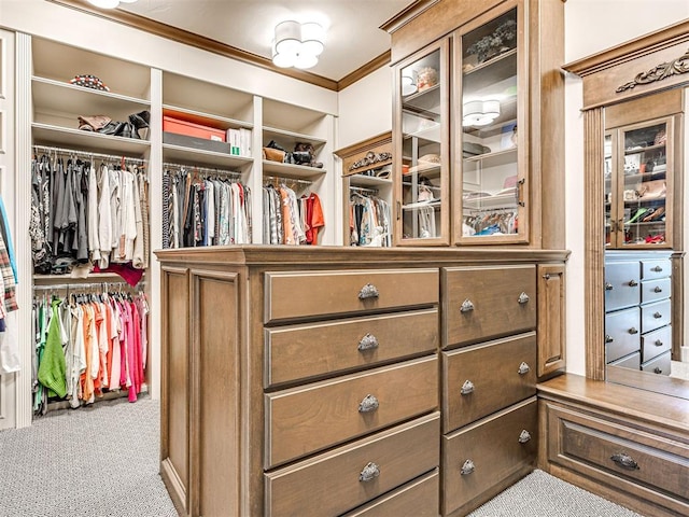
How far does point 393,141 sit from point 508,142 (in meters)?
0.90

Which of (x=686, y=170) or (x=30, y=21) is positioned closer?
(x=686, y=170)

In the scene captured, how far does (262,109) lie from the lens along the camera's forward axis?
11.6ft

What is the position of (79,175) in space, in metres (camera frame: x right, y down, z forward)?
(-1.80, -0.57, 2.61)

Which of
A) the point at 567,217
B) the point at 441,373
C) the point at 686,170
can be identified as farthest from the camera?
the point at 567,217

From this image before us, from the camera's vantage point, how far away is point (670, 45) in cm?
166

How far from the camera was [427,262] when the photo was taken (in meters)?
1.36

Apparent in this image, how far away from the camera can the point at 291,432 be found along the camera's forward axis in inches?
40.3

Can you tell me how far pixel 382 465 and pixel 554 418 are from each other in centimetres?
102

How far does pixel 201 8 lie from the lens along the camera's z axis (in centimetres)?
271

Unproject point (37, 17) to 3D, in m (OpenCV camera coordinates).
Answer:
(-1.95, -1.53, 2.44)

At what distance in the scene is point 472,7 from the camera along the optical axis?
87.4 inches

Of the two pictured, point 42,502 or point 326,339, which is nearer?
point 326,339

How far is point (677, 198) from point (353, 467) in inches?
70.4

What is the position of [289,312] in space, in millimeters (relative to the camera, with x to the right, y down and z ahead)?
(-146, 144, 1015)

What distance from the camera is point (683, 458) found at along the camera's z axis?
55.6 inches

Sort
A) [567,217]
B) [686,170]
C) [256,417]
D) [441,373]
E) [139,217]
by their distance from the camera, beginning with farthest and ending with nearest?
1. [139,217]
2. [567,217]
3. [686,170]
4. [441,373]
5. [256,417]

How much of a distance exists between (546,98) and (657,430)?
1.60 meters

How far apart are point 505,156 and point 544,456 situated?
5.05 ft

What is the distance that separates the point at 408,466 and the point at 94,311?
7.67 feet

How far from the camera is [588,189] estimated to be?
6.53 ft

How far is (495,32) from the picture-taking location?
7.12ft

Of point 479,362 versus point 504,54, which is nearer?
point 479,362
